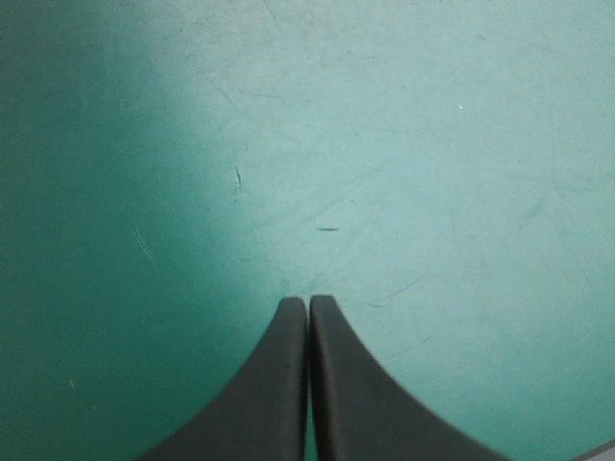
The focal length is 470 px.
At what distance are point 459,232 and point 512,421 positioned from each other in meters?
0.083

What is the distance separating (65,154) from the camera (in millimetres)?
230

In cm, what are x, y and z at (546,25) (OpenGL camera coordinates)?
(13.0, 9.7, -25.7)

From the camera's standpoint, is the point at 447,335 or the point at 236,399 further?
the point at 447,335

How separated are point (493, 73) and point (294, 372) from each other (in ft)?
0.709

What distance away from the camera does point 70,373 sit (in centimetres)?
20.2

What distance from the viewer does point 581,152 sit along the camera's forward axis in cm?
23.8

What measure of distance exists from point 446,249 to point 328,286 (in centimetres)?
5.7

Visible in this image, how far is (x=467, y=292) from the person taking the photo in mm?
215

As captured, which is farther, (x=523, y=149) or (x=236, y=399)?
(x=523, y=149)

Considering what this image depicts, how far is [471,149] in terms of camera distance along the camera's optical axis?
0.770 feet

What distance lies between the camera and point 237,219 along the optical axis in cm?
22.2

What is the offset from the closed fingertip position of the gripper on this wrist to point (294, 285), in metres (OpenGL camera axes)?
(-0.006, -0.004, -0.094)

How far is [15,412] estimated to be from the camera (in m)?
0.197

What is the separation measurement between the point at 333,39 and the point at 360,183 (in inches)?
3.19

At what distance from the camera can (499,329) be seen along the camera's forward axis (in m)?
0.213

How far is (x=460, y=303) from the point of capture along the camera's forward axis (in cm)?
21.4

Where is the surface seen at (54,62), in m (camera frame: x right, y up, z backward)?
(-0.126, 0.073, -0.243)

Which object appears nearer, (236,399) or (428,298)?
(236,399)

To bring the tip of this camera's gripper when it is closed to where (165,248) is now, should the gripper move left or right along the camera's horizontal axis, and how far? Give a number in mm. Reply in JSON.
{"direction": "left", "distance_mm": 65}

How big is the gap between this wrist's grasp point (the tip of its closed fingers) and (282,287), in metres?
0.095

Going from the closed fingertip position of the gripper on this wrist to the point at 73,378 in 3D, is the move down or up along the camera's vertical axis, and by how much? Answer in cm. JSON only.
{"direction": "down", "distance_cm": 4.1}

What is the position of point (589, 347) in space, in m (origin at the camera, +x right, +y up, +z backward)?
(0.127, -0.063, -0.213)

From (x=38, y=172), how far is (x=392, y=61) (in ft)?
0.599

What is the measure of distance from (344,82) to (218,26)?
0.073 metres
